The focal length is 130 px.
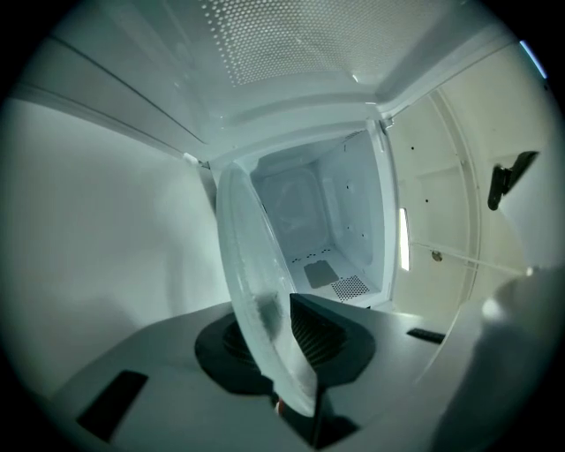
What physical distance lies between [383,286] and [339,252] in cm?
18.8

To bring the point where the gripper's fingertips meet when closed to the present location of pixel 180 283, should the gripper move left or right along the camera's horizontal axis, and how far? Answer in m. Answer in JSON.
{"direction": "left", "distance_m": 0.087}

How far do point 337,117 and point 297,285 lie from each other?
331 mm

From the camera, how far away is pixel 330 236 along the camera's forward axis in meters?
0.420

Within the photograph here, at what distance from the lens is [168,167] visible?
0.320ft

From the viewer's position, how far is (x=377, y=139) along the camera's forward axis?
13.3cm

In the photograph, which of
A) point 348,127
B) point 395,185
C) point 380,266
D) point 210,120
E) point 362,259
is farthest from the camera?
point 362,259

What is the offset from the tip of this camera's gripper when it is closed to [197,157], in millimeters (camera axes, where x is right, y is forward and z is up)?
(-91, 0, 123)

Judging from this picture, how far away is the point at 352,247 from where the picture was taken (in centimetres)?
31.9

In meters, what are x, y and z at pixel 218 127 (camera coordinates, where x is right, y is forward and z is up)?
(-0.049, 0.084, 0.079)

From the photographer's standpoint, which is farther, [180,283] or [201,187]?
[201,187]

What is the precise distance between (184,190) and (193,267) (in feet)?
0.260

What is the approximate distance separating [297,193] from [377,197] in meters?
0.253

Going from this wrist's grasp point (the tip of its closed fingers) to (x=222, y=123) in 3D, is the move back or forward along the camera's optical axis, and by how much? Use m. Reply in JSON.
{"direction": "back", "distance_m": 0.028}

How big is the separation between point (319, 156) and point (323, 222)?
0.673ft

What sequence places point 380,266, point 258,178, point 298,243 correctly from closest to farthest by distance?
point 380,266
point 258,178
point 298,243

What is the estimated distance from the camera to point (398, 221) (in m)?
0.164

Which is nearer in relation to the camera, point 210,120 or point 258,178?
point 210,120

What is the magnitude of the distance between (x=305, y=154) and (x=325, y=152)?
51 mm

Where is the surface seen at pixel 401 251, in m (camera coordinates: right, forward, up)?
(0.200, 0.176, -0.039)

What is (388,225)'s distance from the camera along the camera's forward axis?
0.545 feet

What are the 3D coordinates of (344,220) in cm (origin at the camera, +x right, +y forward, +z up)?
(17.0, 33.7, 2.0)

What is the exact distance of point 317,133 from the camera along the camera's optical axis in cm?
13.3

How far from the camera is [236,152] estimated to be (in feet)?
0.417

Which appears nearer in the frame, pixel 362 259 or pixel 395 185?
pixel 395 185

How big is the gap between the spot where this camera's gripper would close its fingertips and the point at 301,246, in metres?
0.333

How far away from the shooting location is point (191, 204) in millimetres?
126
